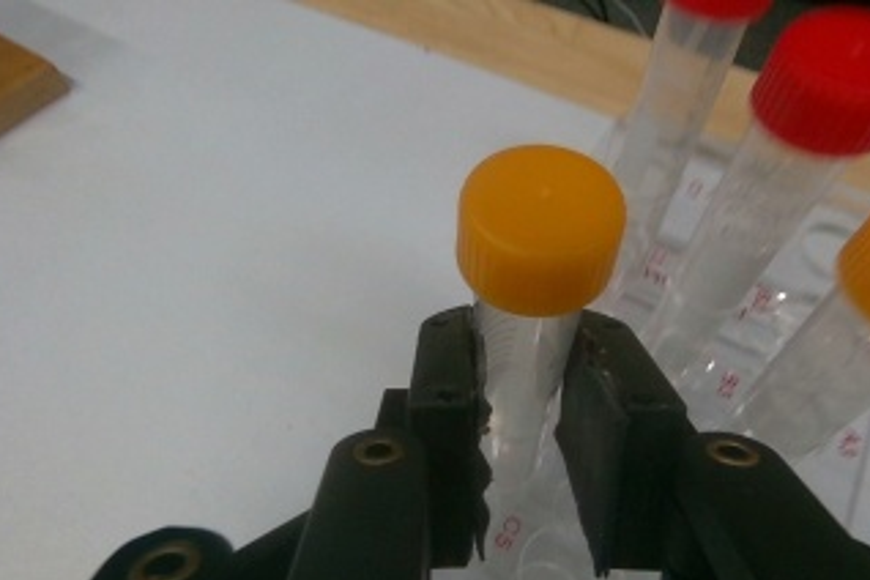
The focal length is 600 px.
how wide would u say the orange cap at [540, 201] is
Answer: 1.6 centimeters
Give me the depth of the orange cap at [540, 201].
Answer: 5.9 centimeters
